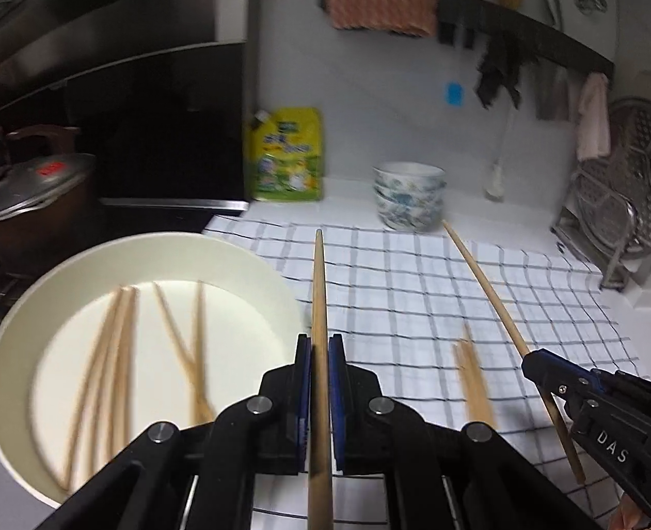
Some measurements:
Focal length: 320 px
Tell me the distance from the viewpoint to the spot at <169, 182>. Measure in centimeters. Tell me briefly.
I'd estimate 55.0 centimetres.
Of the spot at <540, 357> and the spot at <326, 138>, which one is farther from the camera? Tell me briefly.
It's the spot at <326, 138>.
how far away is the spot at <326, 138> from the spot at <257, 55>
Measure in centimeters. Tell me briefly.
21.1 centimetres or so.
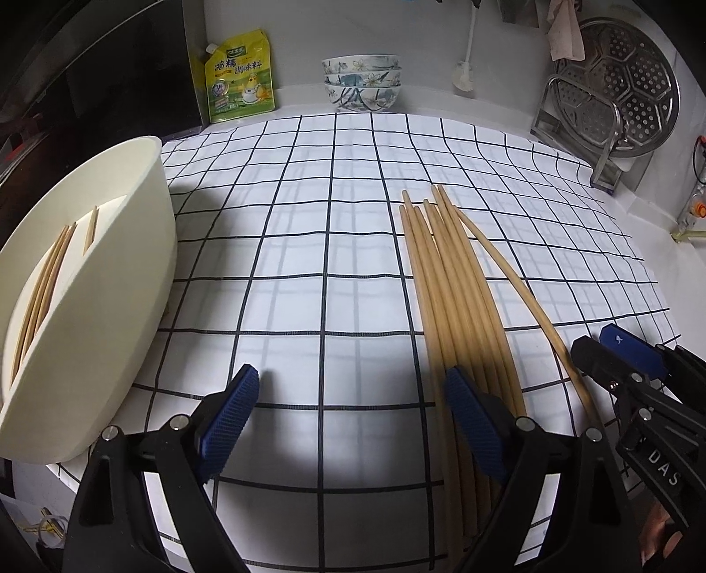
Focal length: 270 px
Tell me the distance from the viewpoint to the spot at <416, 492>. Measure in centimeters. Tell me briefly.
I'd estimate 9.4 centimetres.
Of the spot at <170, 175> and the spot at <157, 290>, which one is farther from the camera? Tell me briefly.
It's the spot at <170, 175>.
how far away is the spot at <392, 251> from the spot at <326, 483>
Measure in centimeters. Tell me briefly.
14.4 centimetres or so.
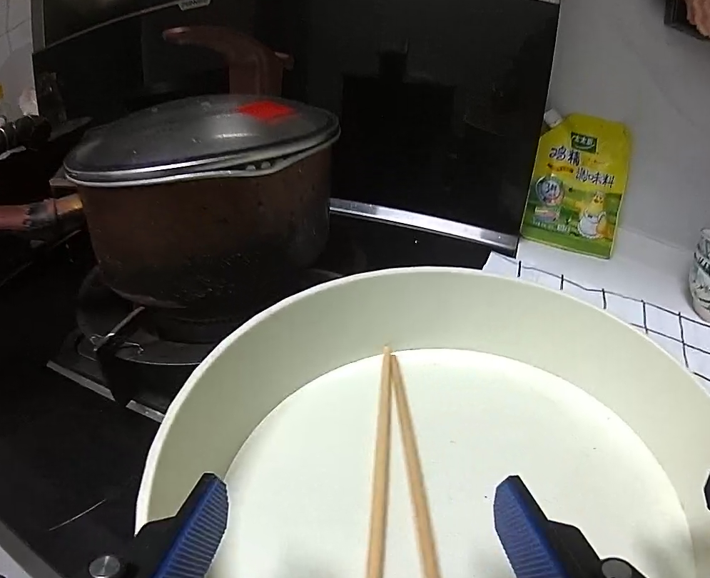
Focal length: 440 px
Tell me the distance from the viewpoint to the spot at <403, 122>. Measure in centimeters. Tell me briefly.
I'd estimate 49.2 centimetres.
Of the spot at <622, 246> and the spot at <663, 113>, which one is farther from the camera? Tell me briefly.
It's the spot at <622, 246>.
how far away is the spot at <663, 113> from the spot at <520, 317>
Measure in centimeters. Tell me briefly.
40.5 centimetres or so.
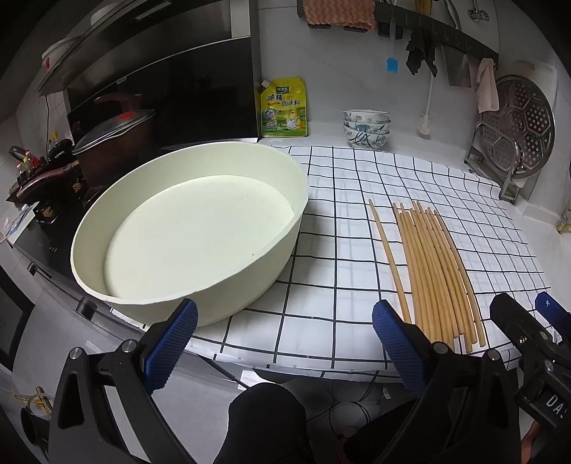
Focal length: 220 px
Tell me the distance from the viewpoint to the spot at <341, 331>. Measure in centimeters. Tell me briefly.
I'd estimate 18.2 centimetres.
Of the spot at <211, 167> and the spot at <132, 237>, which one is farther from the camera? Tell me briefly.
It's the spot at <211, 167>.
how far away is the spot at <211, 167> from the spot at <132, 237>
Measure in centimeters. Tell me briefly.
17.4 centimetres or so.
